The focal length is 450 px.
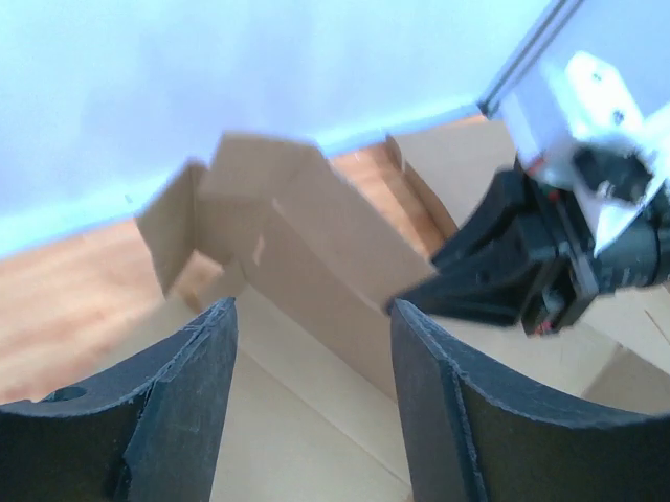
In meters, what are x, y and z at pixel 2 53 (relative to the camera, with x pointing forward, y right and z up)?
(0.309, -0.236, 0.140)

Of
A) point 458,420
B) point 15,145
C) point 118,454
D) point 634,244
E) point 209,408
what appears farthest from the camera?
point 15,145

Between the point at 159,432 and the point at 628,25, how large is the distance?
2.510ft

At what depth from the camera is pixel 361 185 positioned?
610mm

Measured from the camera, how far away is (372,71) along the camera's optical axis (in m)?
0.569

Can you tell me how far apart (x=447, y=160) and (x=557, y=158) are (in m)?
0.530

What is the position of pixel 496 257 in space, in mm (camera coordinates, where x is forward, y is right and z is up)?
(230, 81, -3)

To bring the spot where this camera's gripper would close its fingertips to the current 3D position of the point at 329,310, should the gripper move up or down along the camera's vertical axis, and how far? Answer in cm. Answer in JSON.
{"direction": "down", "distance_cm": 3.1}

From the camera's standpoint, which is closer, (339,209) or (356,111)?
(339,209)

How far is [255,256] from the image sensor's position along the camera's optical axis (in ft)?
1.303

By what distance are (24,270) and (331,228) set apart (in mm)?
326

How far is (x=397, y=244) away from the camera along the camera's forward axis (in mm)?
271

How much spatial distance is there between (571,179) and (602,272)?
0.059m

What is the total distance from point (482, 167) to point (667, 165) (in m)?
0.552

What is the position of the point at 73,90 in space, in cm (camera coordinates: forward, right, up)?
(36.3, -21.6, 13.3)

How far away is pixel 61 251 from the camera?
1.449 feet

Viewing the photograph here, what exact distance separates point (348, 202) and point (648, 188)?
0.496 ft

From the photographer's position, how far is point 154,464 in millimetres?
72

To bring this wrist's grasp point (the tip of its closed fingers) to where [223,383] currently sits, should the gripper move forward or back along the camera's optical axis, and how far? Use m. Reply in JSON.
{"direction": "back", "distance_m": 0.025}

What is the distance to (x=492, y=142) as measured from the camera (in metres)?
0.737

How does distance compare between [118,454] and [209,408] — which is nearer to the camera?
[118,454]

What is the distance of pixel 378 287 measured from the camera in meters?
0.293

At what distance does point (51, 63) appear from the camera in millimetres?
334

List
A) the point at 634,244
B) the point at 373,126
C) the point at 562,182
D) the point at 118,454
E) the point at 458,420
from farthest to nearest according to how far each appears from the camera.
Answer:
the point at 373,126
the point at 634,244
the point at 562,182
the point at 458,420
the point at 118,454

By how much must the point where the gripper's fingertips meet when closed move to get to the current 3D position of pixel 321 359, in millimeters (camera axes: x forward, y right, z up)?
(321, -7, -94)

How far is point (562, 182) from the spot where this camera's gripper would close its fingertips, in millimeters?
107

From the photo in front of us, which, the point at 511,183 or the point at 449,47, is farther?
the point at 449,47
